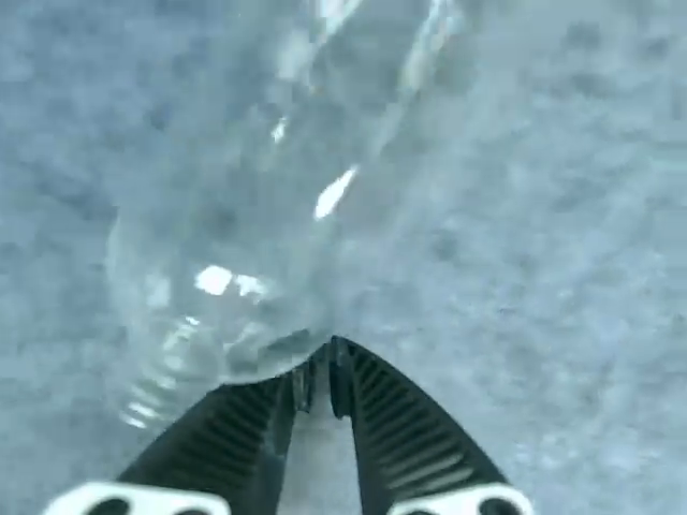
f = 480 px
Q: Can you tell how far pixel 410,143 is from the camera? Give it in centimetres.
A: 10.6 cm
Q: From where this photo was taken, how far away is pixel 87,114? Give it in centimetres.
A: 9.9 cm
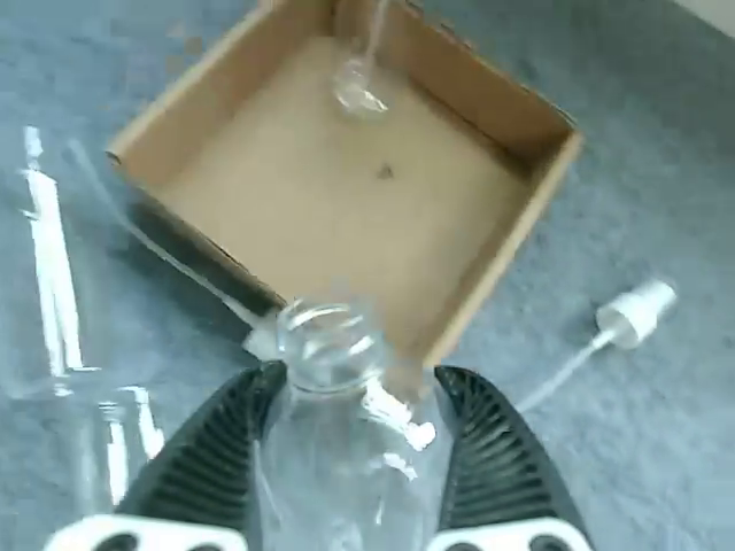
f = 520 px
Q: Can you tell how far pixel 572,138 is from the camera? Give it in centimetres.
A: 25.4 cm
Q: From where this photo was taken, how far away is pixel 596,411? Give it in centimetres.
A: 25.1 cm
